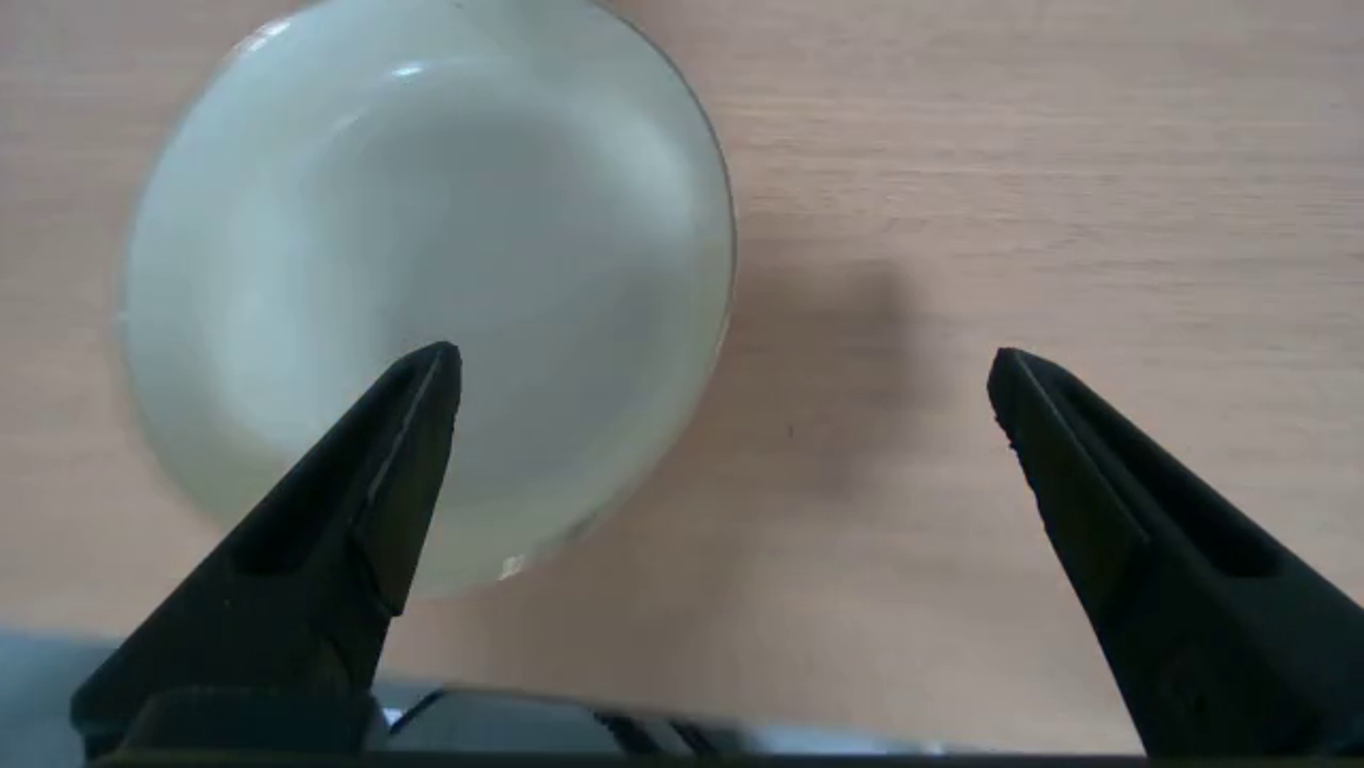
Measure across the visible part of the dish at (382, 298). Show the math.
Physical size ≈ 15.2 cm
Opposite edges: (120, 298), (729, 298)
Size in the image = 729 - 120 = 609 px
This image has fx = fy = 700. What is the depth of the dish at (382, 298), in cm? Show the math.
Depth = focal length × physical size / size in the image = 700 × 15.2 / 609 = 17.5 cm
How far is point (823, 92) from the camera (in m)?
0.184
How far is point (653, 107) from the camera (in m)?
0.177
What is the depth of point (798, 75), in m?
0.186
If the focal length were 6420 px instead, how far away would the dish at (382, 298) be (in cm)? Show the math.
Depth = focal length × physical size / size in the image = 6420 × 15.2 / 609 = 160.2 cm
